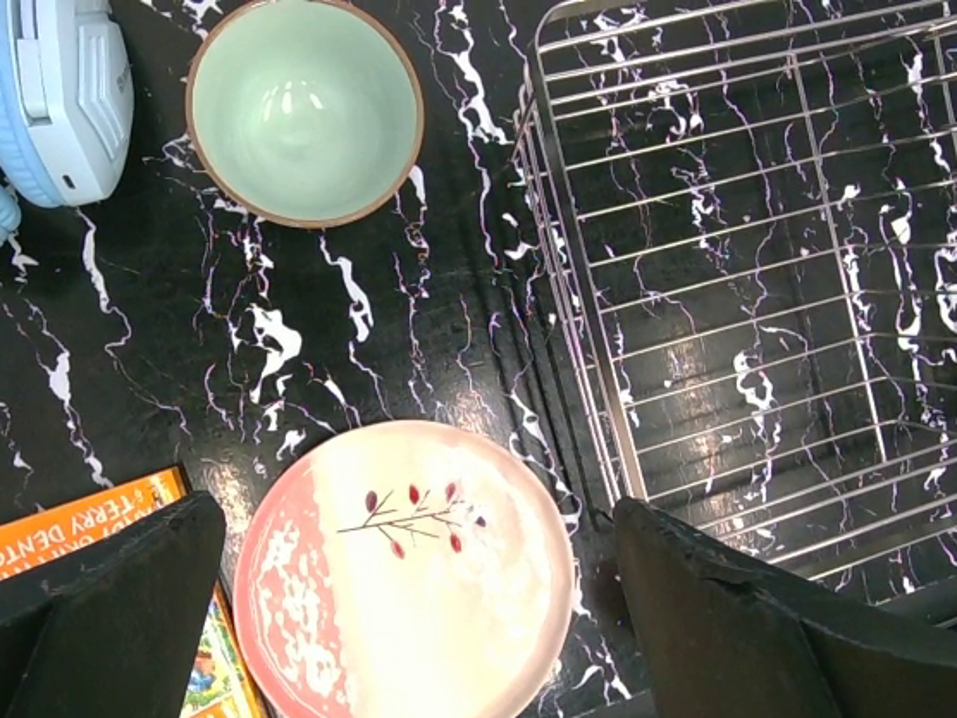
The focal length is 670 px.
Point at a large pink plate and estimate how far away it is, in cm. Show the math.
Position in the image: (405, 569)
Endpoints: (234, 592), (572, 592)
Span in the image = 572 - 234 = 338 px
True span ~ 20.7 cm
Distance = focal length * true span / span in the image = 670 * 20.7 / 338 = 41.0 cm
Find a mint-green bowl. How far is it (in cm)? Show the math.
Position in the image: (302, 95)
Endpoints: (188, 113), (422, 113)
Span in the image = 422 - 188 = 234 px
True span ~ 11.9 cm
Distance = focal length * true span / span in the image = 670 * 11.9 / 234 = 34.1 cm
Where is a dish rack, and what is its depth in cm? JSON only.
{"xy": [749, 176], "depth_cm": 45.2}
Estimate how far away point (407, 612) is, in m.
0.41
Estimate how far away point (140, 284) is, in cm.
39.1
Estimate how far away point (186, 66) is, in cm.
39.2
